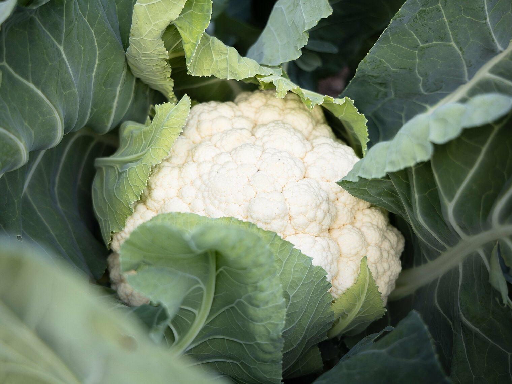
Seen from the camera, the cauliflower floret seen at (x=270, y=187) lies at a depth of 36 cm.
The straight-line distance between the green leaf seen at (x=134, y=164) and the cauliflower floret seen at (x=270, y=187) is 8 cm.
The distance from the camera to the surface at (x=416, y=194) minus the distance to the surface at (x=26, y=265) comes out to 10 cm.
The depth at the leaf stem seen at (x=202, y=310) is 32 cm.
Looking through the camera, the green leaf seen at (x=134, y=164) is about 35 cm away.
